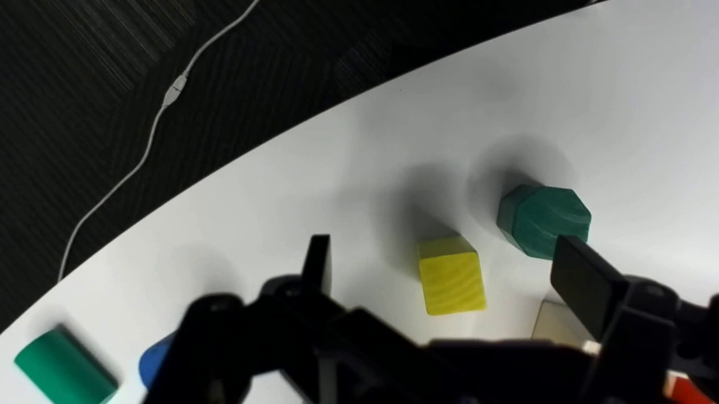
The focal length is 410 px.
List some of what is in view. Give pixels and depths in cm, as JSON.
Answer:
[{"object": "yellow block", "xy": [453, 283], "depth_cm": 21.1}]

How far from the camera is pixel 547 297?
0.841ft

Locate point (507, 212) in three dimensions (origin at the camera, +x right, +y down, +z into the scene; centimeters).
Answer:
(8.1, 0.5, 23.1)

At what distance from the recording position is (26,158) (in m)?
1.12

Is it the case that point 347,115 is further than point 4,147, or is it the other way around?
point 4,147

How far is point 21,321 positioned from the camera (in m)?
0.30

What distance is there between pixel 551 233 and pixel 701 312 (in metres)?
0.10

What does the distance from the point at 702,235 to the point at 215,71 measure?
1.04m

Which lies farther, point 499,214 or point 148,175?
point 148,175

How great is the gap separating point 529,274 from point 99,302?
0.29m

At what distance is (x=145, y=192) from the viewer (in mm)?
1091

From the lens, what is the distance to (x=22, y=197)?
44.44 inches

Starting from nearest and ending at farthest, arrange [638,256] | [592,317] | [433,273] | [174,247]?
[592,317], [433,273], [638,256], [174,247]

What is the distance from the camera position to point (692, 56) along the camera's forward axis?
23.6 cm

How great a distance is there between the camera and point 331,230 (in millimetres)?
267

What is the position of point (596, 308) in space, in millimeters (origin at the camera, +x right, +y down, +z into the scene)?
(74, 33, 131)

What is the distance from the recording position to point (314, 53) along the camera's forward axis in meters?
1.01

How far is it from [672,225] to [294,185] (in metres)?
0.23
